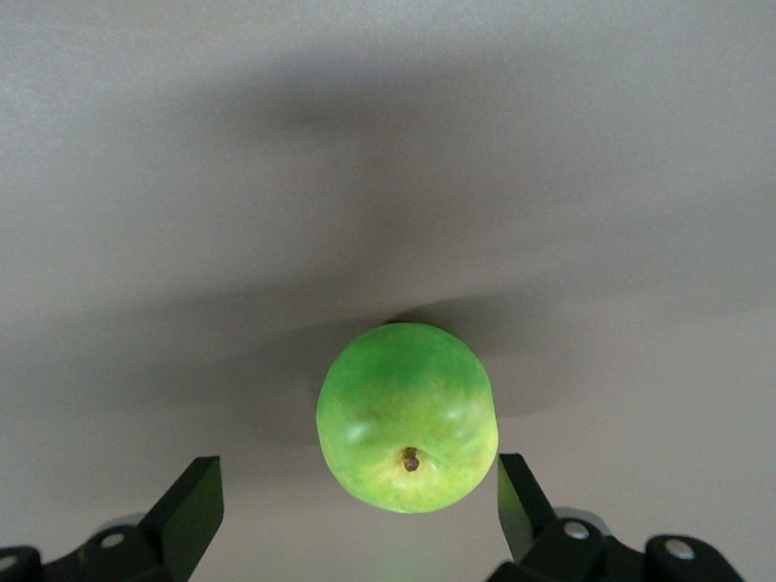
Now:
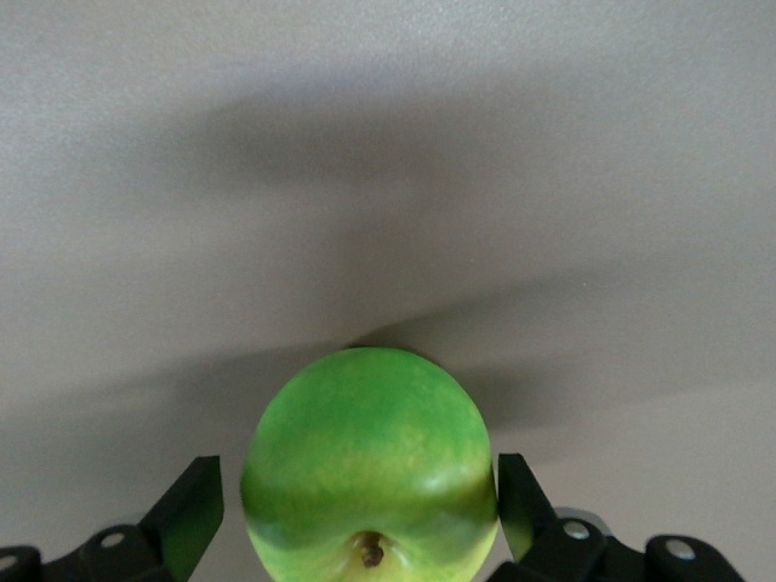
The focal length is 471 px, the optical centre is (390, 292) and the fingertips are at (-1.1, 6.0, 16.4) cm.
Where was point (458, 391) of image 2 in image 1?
[467, 352]
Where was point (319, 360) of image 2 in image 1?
[368, 332]
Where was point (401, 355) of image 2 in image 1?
[426, 328]
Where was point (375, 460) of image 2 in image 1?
[413, 397]
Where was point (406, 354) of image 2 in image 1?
[429, 327]
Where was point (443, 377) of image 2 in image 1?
[456, 343]
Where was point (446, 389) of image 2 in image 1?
[459, 351]
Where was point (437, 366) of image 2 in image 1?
[451, 335]
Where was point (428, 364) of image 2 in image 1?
[445, 333]
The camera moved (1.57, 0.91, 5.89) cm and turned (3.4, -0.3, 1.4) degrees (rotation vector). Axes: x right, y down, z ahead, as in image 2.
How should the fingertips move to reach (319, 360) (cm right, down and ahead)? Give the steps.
In image 1: (368, 332)
Lens distortion: small
Without the rotation = (368, 332) rotated by (-3.4, 0.3, -1.4) degrees = (372, 361)
Disparity in x = 372 - 319 = 53 px
Pixels from centre = 372 - 390 = -18 px
Depth = (focal length × move right - pixels from centre × move ahead) / disparity = (471 × 1.57 - (-18) × 5.89) / 53 = (739.47 - (-106.02)) / 53 = 845.49 / 53 = 16.0 cm
Right of the camera = (x - centre x) × depth / focal length = (319 - 390) × 16.0 / 471 = -2.4 cm
Down from the camera = (y - centre y) × depth / focal length = (360 - 292) × 16.0 / 471 = 2.3 cm
Offset = (right, down, depth) - fingertips = (-2.4, 2.3, 16.0) - (-1.1, 6.0, 16.4) = (-1.3, -3.7, -0.4) cm
Between the fingers? no
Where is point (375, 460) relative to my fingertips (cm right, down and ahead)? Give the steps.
In image 1: (413, 397)
Lens distortion: small
Without the rotation = (413, 397) rotated by (-3.4, 0.3, -1.4) degrees = (419, 426)
Disparity in x = 419 - 375 = 44 px
Pixels from centre = 419 - 390 = 29 px
Depth = (focal length × move right - pixels from centre × move ahead) / disparity = (471 × 1.57 - 29 × 5.89) / 44 = (739.47 - 170.81) / 44 = 568.66 / 44 = 12.9 cm
Right of the camera = (x - centre x) × depth / focal length = (375 - 390) × 12.9 / 471 = -0.4 cm
Down from the camera = (y - centre y) × depth / focal length = (460 - 292) × 12.9 / 471 = 4.6 cm
Offset = (right, down, depth) - fingertips = (-0.4, 4.6, 12.9) - (-1.1, 6.0, 16.4) = (0.7, -1.4, -3.5) cm
Between the fingers? maybe
